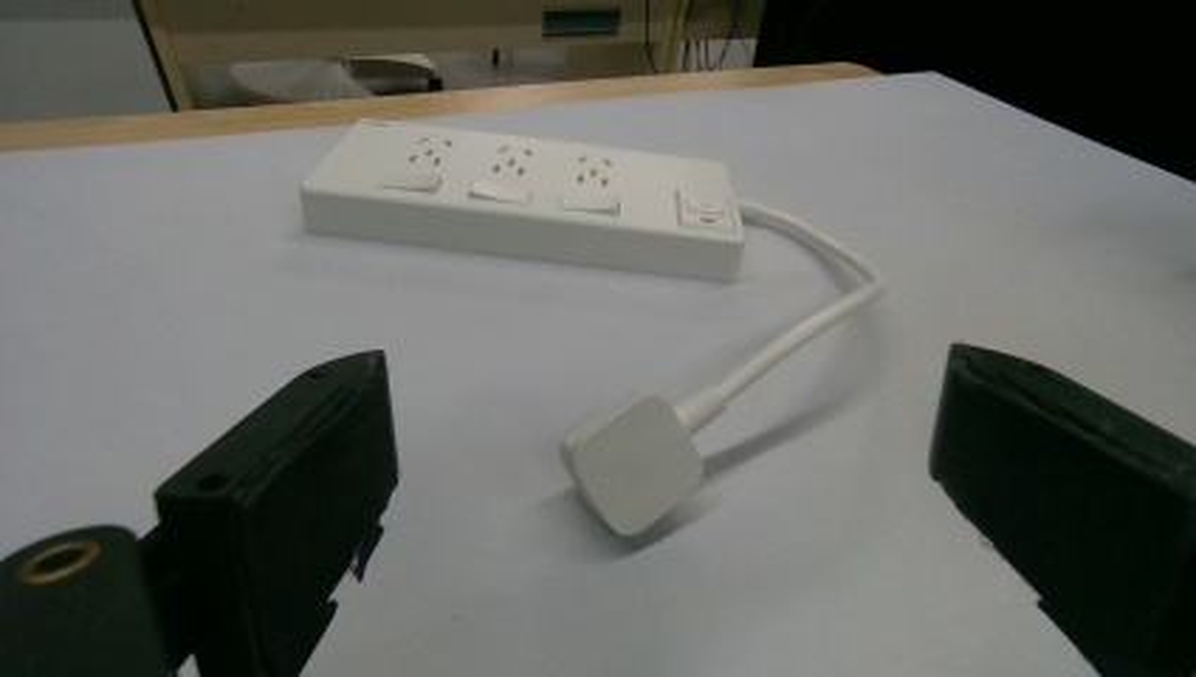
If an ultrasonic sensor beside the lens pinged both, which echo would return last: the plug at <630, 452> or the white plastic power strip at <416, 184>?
the white plastic power strip

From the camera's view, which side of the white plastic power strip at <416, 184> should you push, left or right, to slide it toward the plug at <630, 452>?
left

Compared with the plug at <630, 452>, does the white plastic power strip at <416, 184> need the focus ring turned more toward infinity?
yes

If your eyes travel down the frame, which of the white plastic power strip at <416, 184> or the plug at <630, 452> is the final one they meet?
the plug

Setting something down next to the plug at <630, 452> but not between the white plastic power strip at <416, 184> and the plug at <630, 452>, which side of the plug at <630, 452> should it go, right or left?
right

